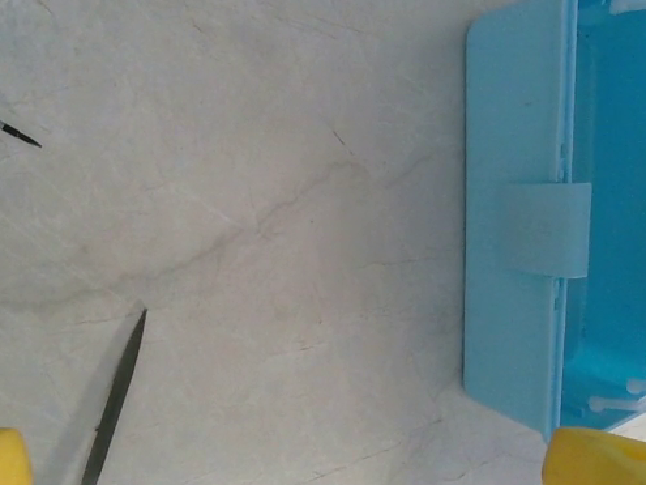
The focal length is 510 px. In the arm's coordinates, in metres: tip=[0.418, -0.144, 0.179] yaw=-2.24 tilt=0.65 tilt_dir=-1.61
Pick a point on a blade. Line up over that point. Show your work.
Blade: at (125, 366)
Going straight down, the gripper lands at: (100, 316)
Offset right in the image ≈ 0.010 m
Offset up in the image ≈ -0.024 m
Image right, in the arm's axes = (cos(yaw), sin(yaw)) = (cos(-2.24), sin(-2.24)) = (-0.620, -0.784)
Image up, in the arm's axes = (-sin(yaw), cos(yaw)) = (0.784, -0.620)
Move = offset right × image right + offset up × image up = 0.010 × (-0.620, -0.784) + (-0.024) × (0.784, -0.620) = (-0.025, 0.007) m
New position = tip + move = (0.418, -0.144) + (-0.025, 0.007) = (0.393, -0.137) m
Distance to move = √((-0.025)² + 0.007²) = 0.026 m
Already lined up (within 0.02 m)? 0.026 ≥ 0.02, so no
